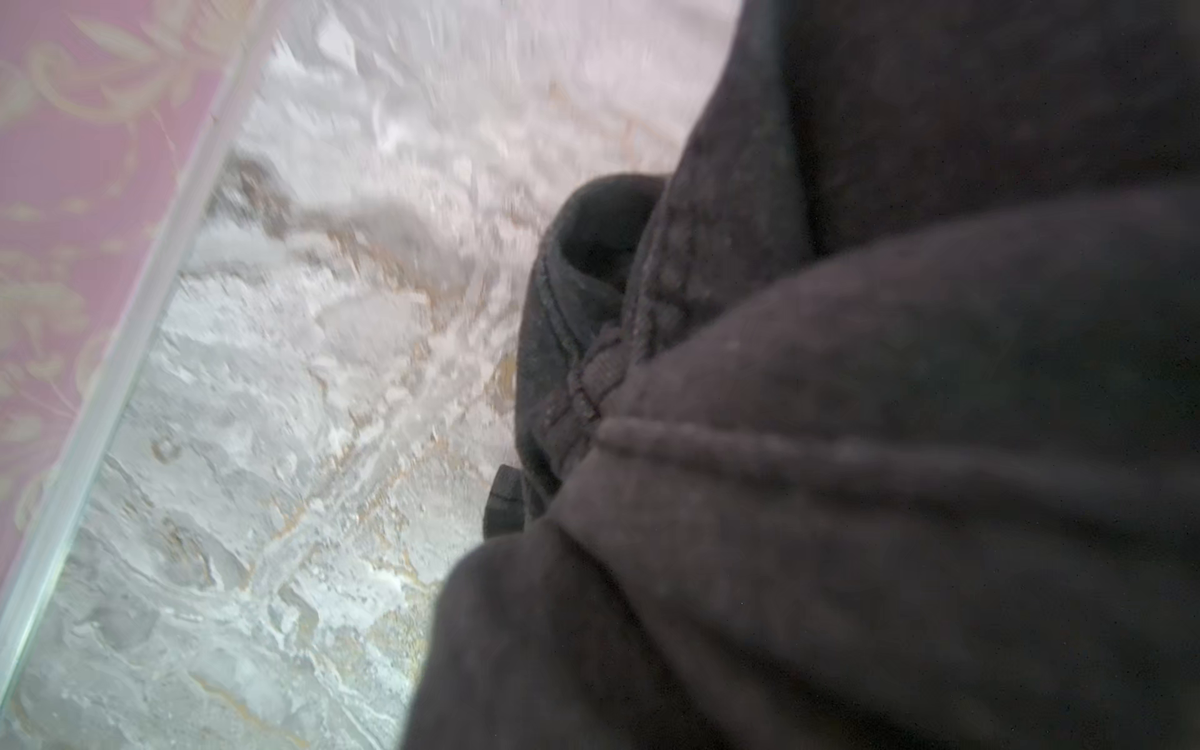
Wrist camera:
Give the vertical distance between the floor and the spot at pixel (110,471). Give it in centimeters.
0.0
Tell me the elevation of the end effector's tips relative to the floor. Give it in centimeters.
12.7
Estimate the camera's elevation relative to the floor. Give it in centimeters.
22.8
